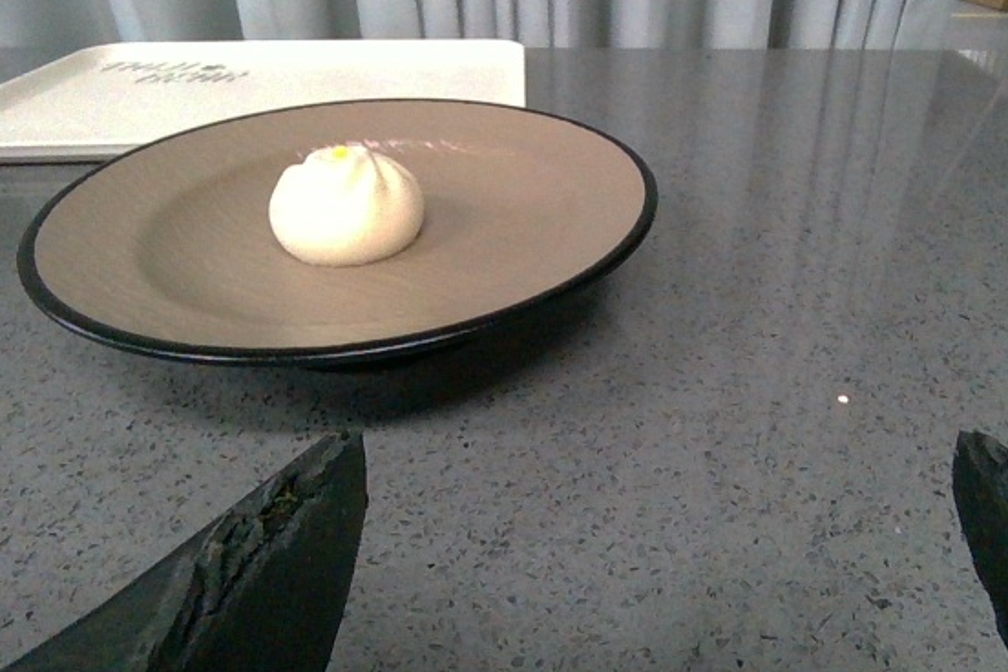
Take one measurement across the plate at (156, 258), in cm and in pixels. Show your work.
Real size ~ 20.7 cm
Opposite edges: (20, 276), (655, 189)
Size in the image = sqrt((655 - 20)**2 + (276 - 189)**2) = 641 px
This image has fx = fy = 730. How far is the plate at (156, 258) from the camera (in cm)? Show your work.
Distance = focal length * real size / size in the image = 730 * 20.7 / 641 = 23.6 cm
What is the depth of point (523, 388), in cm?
24.9
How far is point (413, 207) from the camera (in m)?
0.281
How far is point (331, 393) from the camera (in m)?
0.245
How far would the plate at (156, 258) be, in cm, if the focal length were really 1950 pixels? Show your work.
Distance = focal length * real size / size in the image = 1950 * 20.7 / 641 = 63.0 cm
